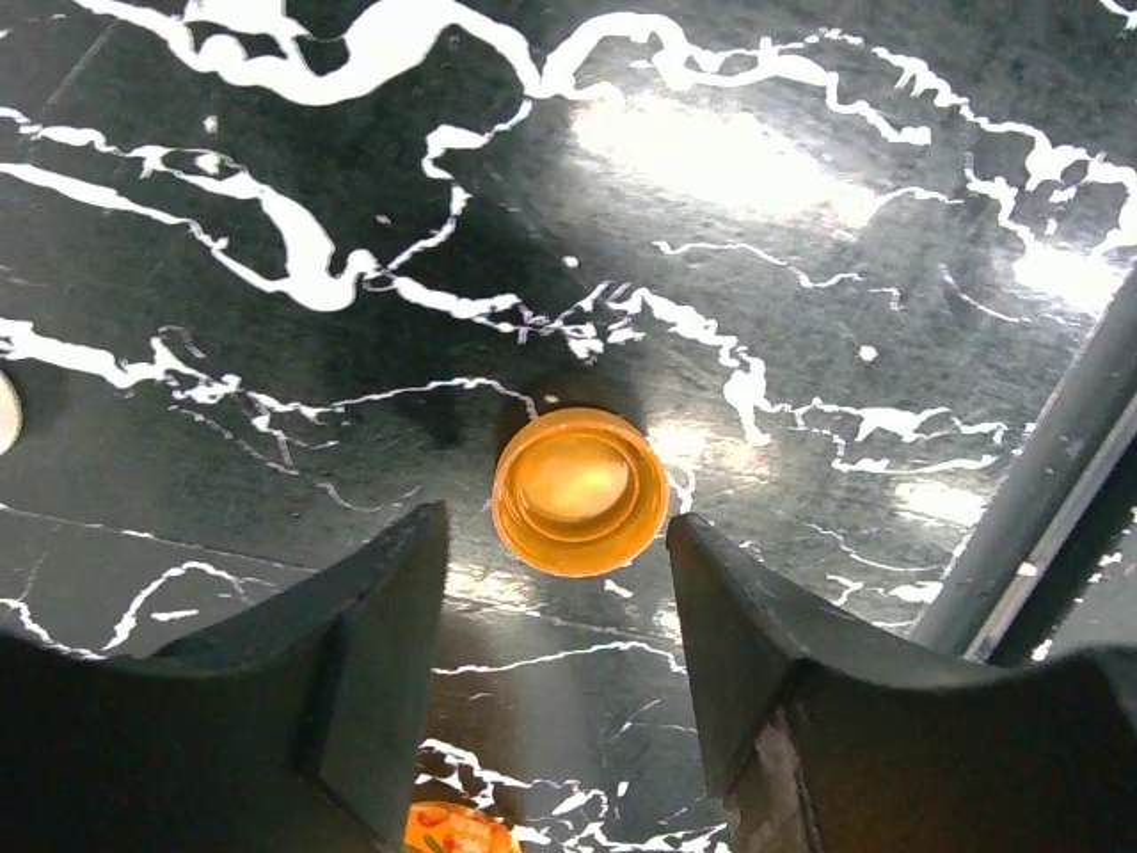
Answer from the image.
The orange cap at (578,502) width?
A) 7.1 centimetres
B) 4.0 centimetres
B)
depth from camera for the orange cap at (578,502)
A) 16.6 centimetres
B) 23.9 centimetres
A)
